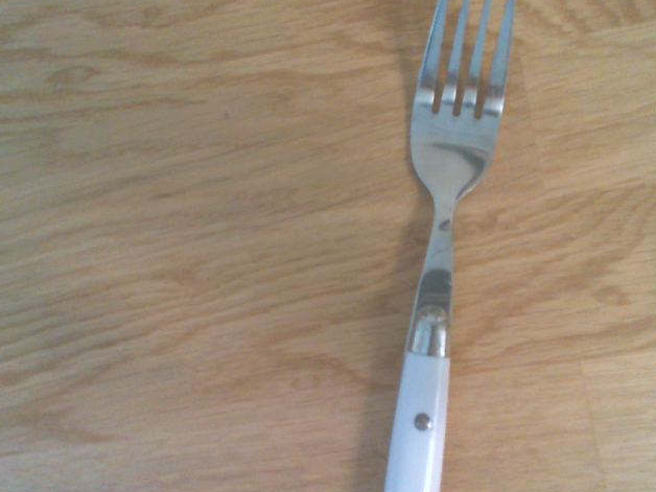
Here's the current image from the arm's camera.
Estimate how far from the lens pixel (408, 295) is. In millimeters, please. 203 millimetres, roughly.
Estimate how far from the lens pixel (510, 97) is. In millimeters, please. 207 millimetres, roughly.
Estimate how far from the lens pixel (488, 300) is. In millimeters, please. 202 millimetres, roughly.
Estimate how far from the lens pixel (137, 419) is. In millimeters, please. 204 millimetres, roughly.
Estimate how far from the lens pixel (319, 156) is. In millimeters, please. 209 millimetres, roughly.
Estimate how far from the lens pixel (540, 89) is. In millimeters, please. 206 millimetres, roughly.
